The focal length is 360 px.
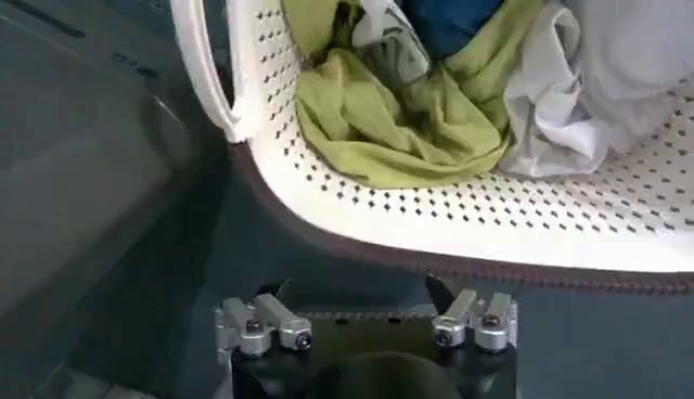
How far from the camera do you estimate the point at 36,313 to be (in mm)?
172

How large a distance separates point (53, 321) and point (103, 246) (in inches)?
1.73

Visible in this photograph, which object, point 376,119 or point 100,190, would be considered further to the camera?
point 376,119

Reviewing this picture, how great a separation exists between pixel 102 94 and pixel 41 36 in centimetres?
7.3

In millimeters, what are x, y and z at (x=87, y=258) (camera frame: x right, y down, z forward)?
(-144, 30, 197)

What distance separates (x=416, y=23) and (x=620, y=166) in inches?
9.26

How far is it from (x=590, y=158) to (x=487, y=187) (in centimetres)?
8.3

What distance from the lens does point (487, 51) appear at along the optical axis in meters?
0.264

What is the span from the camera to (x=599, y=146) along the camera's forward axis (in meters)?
0.295

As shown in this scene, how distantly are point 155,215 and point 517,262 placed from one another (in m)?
0.256

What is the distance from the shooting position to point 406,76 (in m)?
0.299

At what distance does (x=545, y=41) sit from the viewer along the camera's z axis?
24.3cm

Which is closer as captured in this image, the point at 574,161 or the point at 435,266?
the point at 435,266

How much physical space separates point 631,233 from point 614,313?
41.4 cm

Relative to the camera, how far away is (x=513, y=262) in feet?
0.781

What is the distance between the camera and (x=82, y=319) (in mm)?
218

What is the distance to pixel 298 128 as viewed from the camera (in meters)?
0.291

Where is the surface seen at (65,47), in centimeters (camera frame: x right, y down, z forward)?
(-21.9, -12.2, 27.5)

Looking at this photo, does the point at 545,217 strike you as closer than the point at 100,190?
No

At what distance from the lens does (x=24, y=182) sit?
0.189m

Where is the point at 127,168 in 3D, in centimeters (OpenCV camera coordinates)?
(-14.4, -2.3, 23.3)
